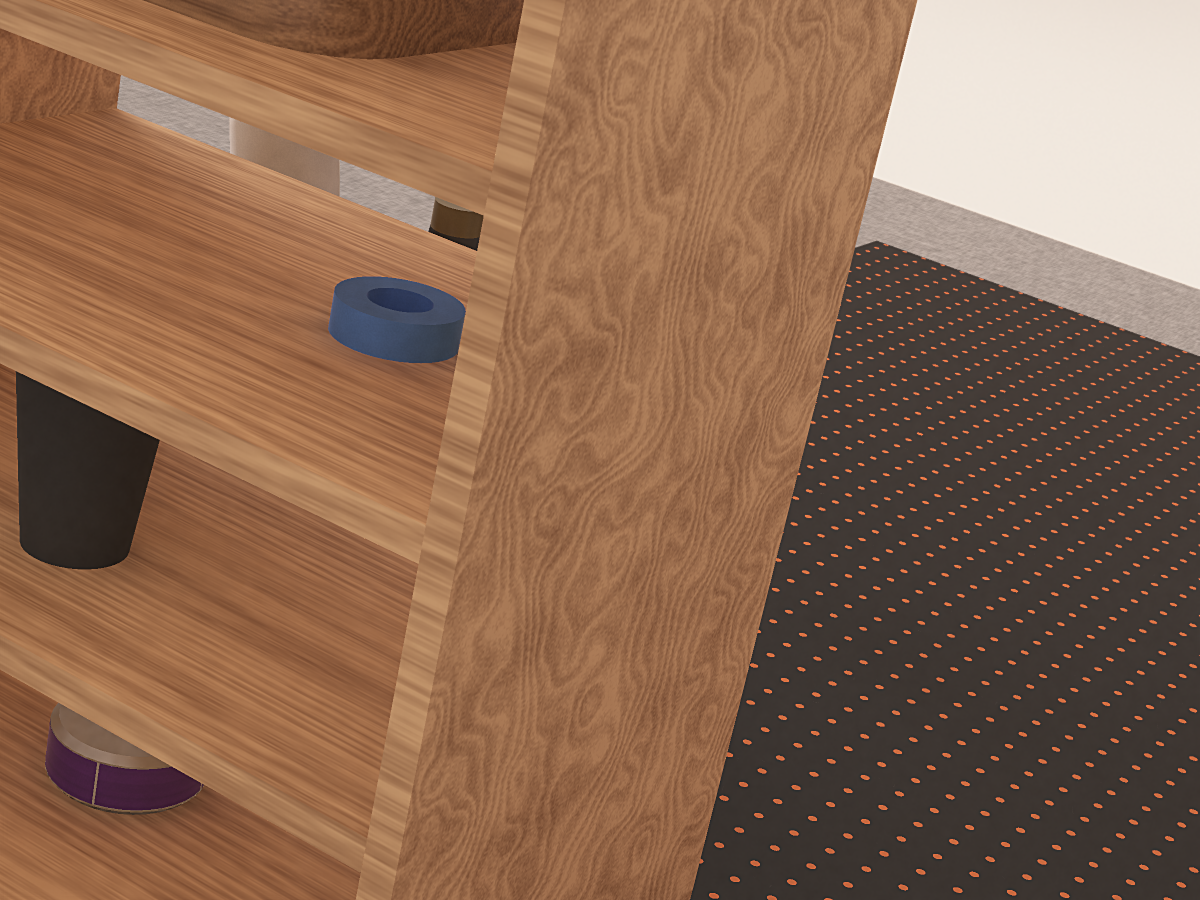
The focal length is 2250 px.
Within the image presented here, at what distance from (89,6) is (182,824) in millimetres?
447

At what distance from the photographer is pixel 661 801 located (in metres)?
1.14

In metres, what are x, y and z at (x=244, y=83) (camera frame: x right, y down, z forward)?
(-0.138, -0.143, 0.876)

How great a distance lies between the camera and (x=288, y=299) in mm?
1083

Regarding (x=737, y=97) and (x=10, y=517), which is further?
(x=10, y=517)

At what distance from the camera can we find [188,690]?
101.1 cm

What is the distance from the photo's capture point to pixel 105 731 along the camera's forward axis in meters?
1.17

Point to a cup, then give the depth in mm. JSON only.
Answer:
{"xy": [77, 479], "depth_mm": 1071}

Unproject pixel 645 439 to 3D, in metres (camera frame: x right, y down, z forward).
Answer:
(0.020, -0.005, 0.973)

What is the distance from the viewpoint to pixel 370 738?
1.00m

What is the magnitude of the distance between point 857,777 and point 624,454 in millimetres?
502

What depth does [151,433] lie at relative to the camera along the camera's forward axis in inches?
37.17

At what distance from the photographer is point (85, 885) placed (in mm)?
1105

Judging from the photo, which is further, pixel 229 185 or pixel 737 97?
pixel 229 185

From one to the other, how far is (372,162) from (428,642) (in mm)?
189

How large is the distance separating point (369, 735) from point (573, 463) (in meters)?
0.17

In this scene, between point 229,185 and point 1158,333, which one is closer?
point 229,185

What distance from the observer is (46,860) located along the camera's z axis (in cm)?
111.8
